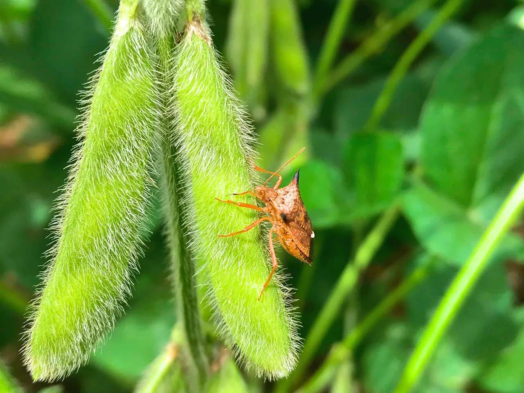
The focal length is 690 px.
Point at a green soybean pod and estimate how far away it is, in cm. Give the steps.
Pixel: (213, 218)
Edge pixels: (192, 19), (270, 378)
Size in the image = √((270 - 192)² + (378 - 19)²) = 367 px
Real size ≈ 4.7 cm
Depth = focal length × real size / size in the image = 690 × 4.7 / 367 = 8.8 cm
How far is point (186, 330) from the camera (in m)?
0.103
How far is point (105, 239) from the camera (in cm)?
8.5
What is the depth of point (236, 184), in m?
0.087
